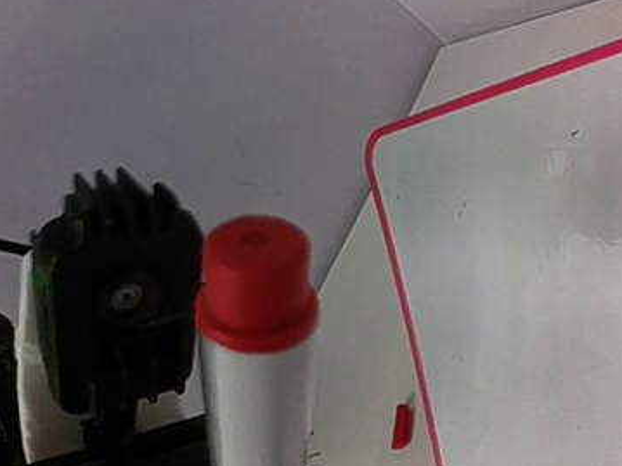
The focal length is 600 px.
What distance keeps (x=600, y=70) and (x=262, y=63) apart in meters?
0.562

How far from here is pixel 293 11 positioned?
0.767 m

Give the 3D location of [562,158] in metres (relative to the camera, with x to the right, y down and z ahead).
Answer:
(0.123, -0.035, 0.272)

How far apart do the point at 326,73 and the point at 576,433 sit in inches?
23.82

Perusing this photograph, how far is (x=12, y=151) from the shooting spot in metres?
0.601

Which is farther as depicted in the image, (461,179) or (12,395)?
(461,179)

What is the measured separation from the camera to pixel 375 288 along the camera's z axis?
0.688 m

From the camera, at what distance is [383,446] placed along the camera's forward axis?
0.533 metres

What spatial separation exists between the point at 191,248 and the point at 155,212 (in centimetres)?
1.2

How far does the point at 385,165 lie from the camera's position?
0.384 metres

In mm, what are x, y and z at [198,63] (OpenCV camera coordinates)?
(-138, -209, 705)

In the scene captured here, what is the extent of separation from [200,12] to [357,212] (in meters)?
0.341

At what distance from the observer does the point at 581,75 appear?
0.248 metres

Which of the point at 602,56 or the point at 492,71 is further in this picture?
the point at 492,71

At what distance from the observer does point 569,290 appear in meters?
0.291

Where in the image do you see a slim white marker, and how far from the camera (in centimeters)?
(252, 380), 5.4 centimeters

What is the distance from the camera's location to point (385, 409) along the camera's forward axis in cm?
56.1

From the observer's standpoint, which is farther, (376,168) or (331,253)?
(331,253)
